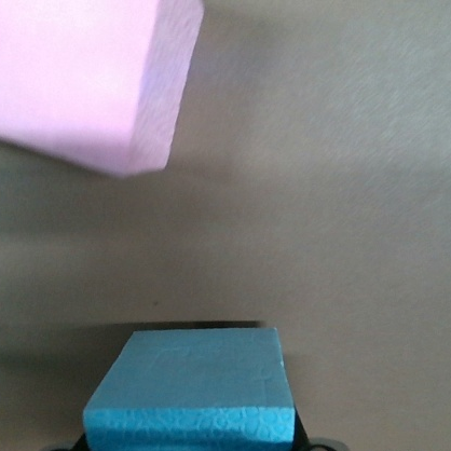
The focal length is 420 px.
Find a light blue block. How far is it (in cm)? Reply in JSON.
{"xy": [190, 414], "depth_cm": 11.2}
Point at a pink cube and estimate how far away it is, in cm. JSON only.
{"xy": [76, 81], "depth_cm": 14.8}
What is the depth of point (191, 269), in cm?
17.8
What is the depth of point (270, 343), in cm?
15.8
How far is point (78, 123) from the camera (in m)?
0.153
